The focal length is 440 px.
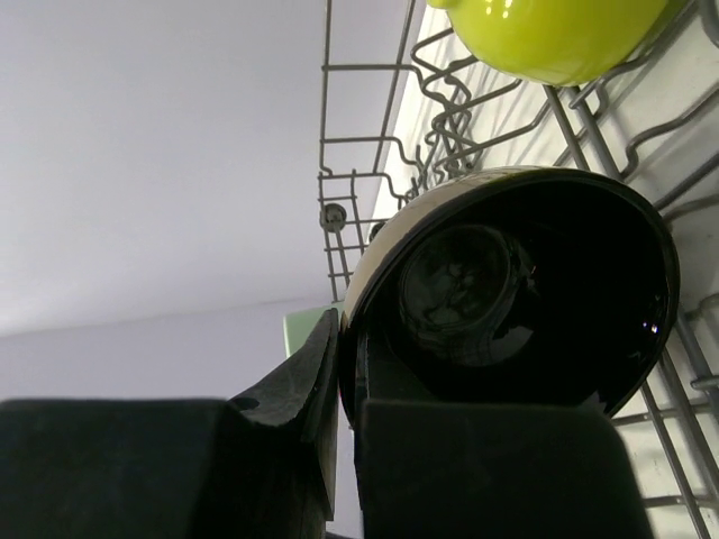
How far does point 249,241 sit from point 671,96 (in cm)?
62.5

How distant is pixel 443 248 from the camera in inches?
6.72

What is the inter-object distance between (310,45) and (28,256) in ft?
1.71

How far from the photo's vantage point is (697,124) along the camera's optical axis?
13.5 centimetres

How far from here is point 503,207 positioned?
0.15 meters

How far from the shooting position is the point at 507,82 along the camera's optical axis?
245 mm

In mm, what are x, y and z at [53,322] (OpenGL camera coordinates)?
(-595, -105, -826)

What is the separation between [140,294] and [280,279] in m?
0.24

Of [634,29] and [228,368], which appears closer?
[634,29]

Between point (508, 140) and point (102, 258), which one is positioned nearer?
point (508, 140)

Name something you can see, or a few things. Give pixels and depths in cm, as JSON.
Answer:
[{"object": "small dark cup", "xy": [517, 292], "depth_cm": 18.0}]

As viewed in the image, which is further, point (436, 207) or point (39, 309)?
point (39, 309)

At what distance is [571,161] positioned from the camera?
0.20 m

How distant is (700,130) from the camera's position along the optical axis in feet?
0.44

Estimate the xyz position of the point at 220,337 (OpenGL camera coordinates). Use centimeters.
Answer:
(-30.1, -14.4, -90.1)

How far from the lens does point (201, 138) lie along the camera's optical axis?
0.49 m

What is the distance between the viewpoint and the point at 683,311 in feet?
0.48

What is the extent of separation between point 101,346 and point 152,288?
20.7 cm
